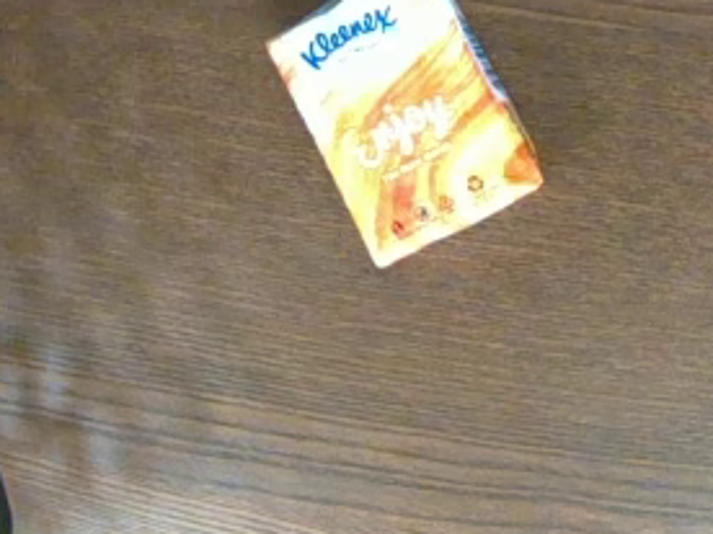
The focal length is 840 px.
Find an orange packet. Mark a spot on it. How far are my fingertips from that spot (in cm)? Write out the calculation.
Where the fingertips would meet: pixel (415, 483), depth ≈ 9.5 cm
Orange packet: pixel (388, 78), depth ≈ 23.7 cm
Ahead = object depth − fingertip depth = 23.7 − 9.5 = 14.2 cm
Right of the fingertips ≈ -0.9 cm
Down from the fingertips ≈ -6.4 cm
Distance = √(ahead² + right² + down²) = √(14.2² + (-0.9)² + (-6.4)²) = 15.6 cm
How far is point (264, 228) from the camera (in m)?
0.277
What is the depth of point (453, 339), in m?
0.266
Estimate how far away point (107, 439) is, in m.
0.294
